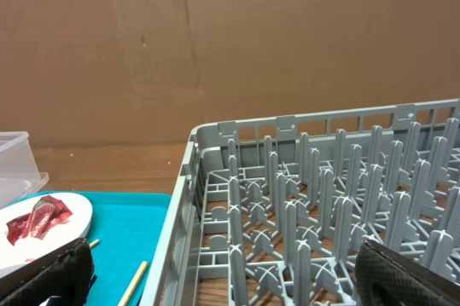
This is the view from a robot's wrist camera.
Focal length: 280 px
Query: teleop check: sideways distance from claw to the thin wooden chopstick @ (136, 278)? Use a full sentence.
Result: The lateral move that lines the hand up with the thin wooden chopstick @ (136, 278) is 9.6cm left.
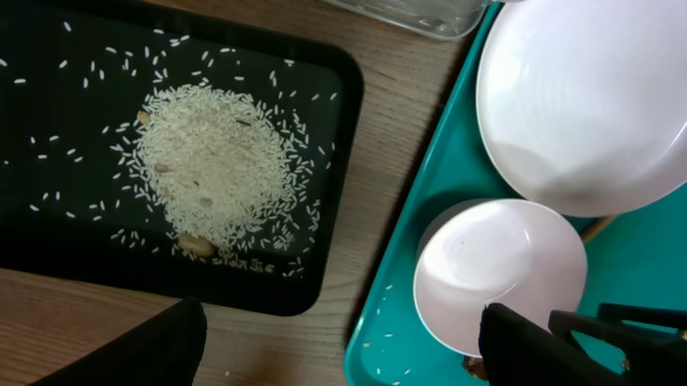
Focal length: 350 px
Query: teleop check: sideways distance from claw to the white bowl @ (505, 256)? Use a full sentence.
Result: The lateral move that lines the hand up with the white bowl @ (505, 256) is 12.9cm right.
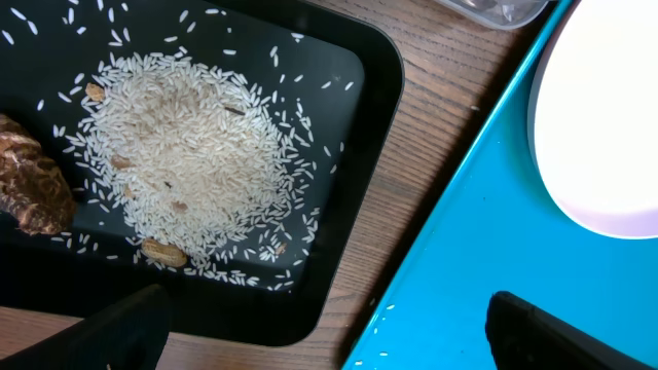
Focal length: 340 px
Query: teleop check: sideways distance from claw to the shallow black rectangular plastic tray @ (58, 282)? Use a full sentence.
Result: The lateral move that lines the hand up with the shallow black rectangular plastic tray @ (58, 282) is 16.3cm left.
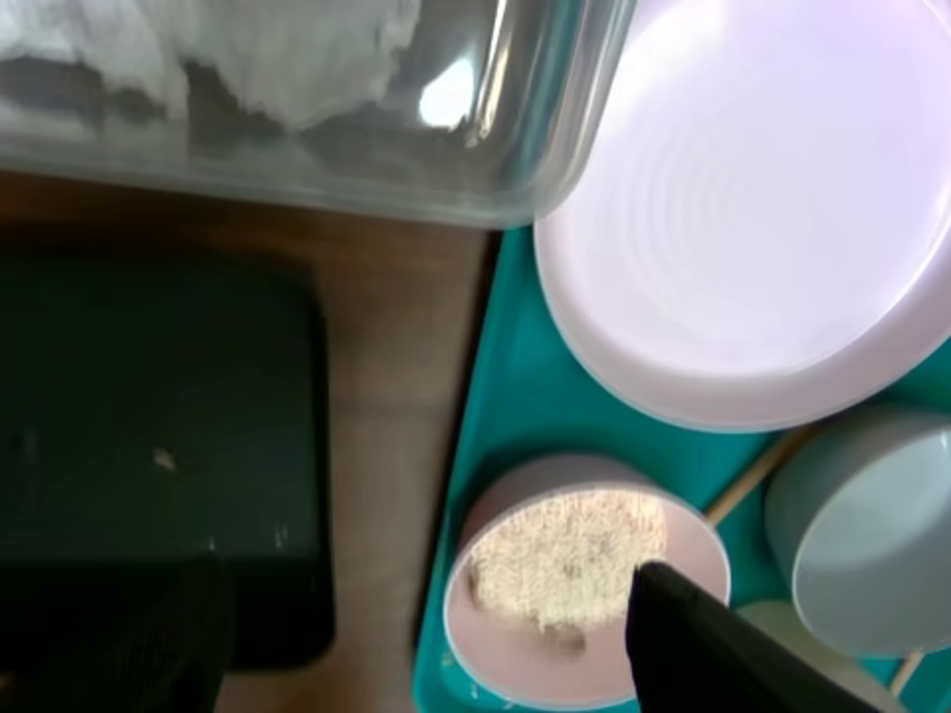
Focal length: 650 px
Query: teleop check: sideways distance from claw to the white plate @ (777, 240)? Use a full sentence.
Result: The lateral move that lines the hand up with the white plate @ (777, 240) is 13.6cm right.
